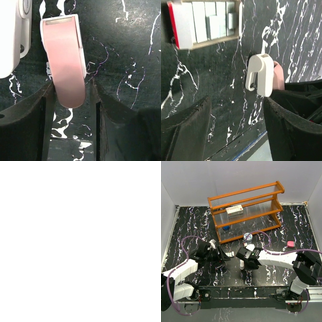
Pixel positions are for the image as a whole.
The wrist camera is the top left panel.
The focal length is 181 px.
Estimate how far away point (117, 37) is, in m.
0.152
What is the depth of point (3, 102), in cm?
19.1
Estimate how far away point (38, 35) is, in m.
0.152
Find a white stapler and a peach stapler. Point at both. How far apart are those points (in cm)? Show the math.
White stapler: pixel (2, 23), depth ≈ 11.0 cm
Peach stapler: pixel (65, 61), depth ≈ 12.3 cm
Gap across the image ≈ 4.4 cm
Depth gap = 12.3 - 11.0 = 1.3 cm
Total distance = √(gap across the image² + depth gap²) = √(4.4² + 1.3²) = 4.6 cm
